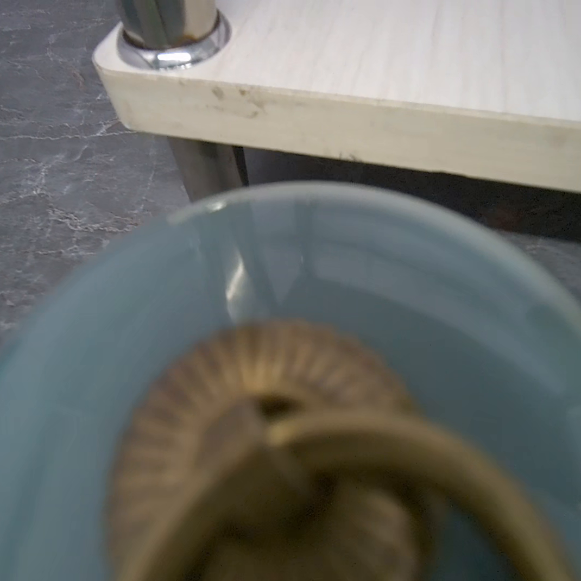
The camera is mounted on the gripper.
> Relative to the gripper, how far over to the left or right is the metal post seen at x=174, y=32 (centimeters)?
left by 3.0 cm
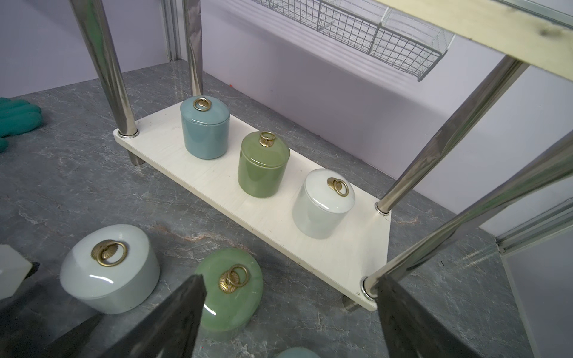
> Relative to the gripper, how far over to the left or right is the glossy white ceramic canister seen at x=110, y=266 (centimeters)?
left by 18.3 cm
